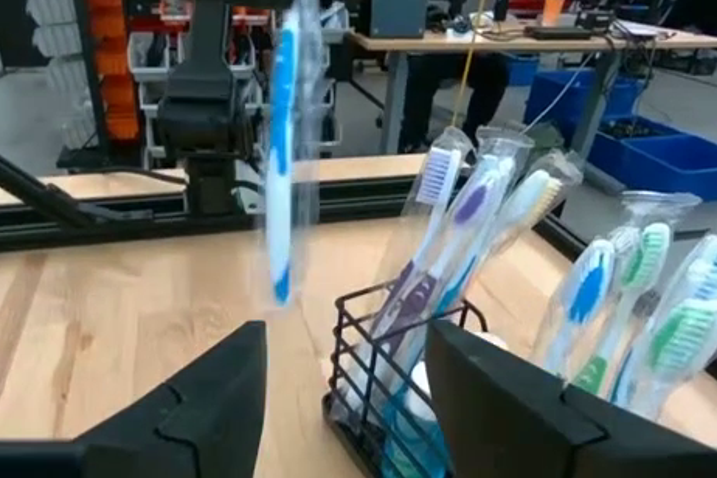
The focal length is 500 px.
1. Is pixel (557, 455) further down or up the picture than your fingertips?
Down
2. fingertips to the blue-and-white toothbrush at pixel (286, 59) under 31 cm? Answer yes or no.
Yes
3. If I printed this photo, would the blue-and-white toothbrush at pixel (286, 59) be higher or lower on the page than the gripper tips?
Higher
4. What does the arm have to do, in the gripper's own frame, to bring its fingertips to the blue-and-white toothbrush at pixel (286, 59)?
1.5 cm left, then 5.8 cm up, then 12.8 cm forward
